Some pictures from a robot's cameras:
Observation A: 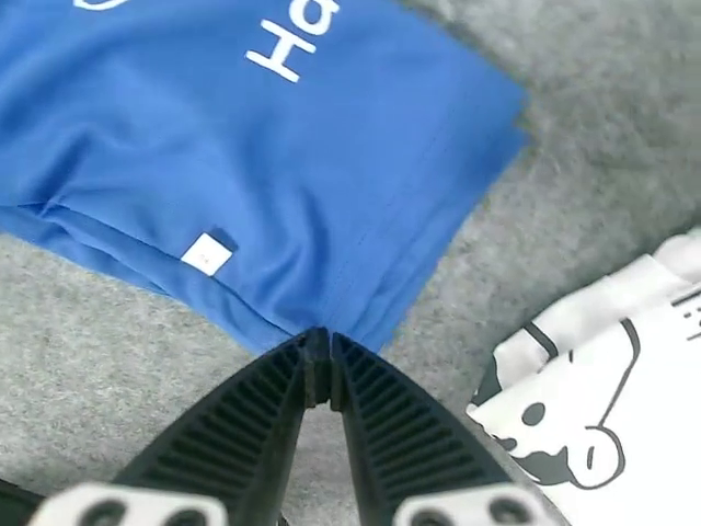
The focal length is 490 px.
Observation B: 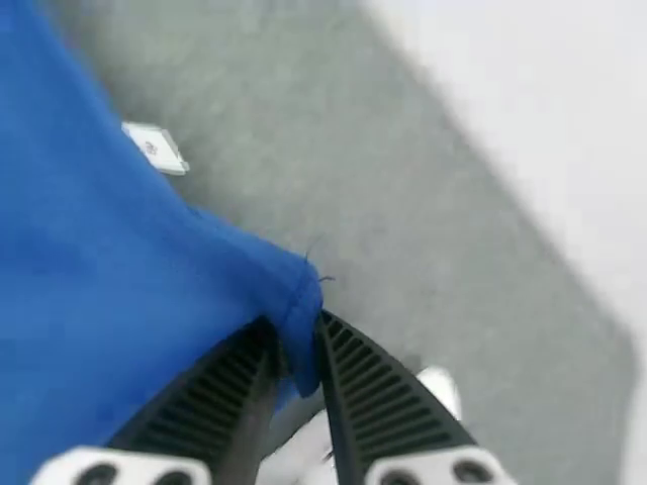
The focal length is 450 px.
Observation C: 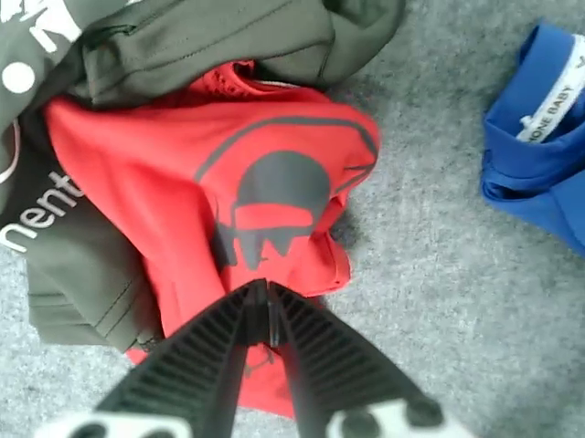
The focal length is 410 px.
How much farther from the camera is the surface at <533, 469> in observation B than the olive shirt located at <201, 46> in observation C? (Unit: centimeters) 20.8 cm
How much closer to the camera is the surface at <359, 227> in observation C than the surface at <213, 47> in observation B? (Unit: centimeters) 4.6 cm
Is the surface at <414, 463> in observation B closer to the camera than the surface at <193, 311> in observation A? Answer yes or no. yes
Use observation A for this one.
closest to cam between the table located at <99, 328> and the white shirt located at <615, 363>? the white shirt
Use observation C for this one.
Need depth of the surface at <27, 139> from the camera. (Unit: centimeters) 18.2 cm
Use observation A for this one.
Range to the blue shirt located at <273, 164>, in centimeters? 20.4 cm
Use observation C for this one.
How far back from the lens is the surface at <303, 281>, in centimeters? 18.5 cm
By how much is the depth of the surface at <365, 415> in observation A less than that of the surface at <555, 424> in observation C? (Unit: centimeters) 14.3 cm
